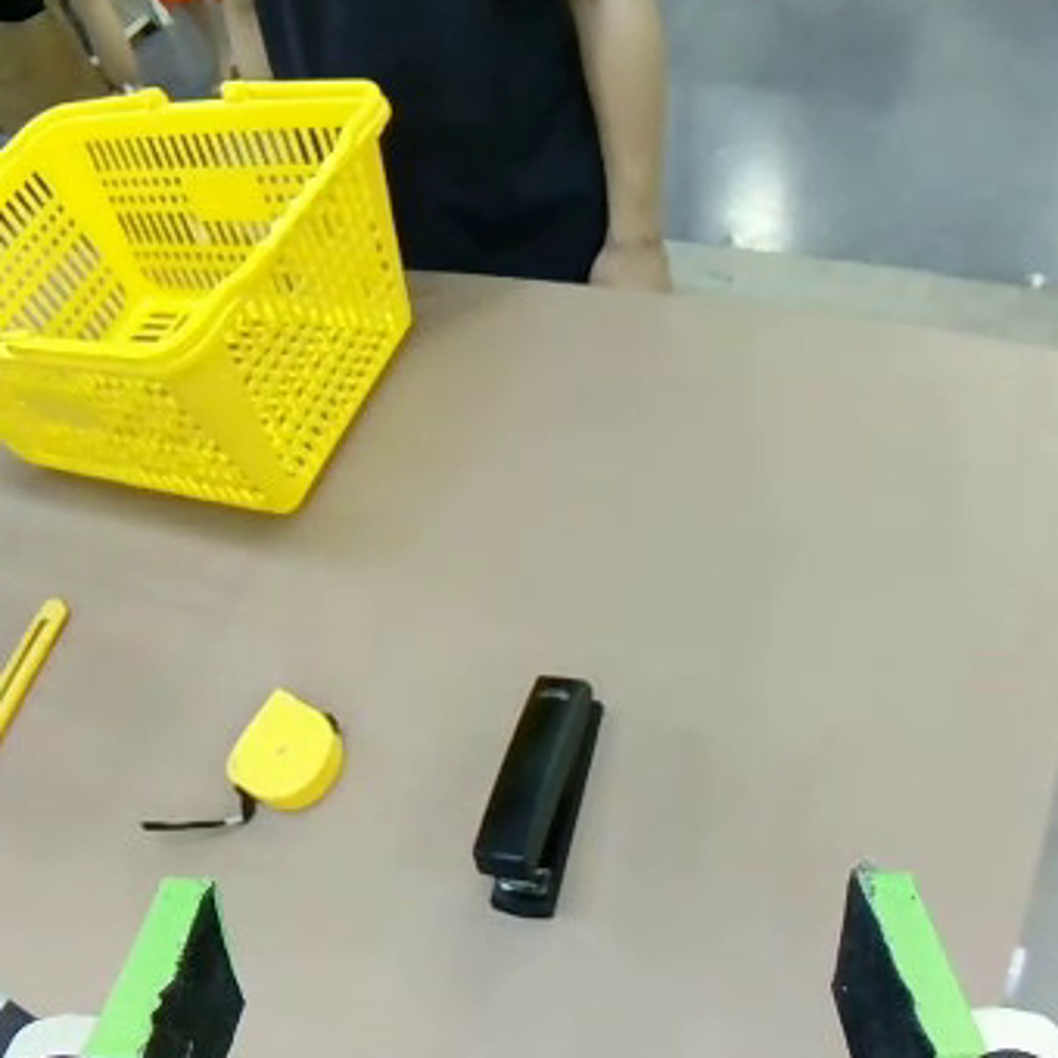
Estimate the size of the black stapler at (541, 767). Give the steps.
True span ≈ 11.7 cm
Endpoints: (507, 910), (563, 680)
Span in the image = √((563 - 507)² + (910 - 680)²) = 237 px
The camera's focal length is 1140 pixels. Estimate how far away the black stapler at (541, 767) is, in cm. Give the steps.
Distance from the camera = focal length × true span / span in the image = 1140 × 11.7 / 237 = 56.3 cm
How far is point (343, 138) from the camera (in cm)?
64.2
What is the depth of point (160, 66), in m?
3.206
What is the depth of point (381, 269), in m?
0.735
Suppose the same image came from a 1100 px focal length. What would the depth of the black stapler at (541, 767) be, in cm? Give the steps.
Distance from the camera = focal length × true span / span in the image = 1100 × 11.7 / 237 = 54.3 cm
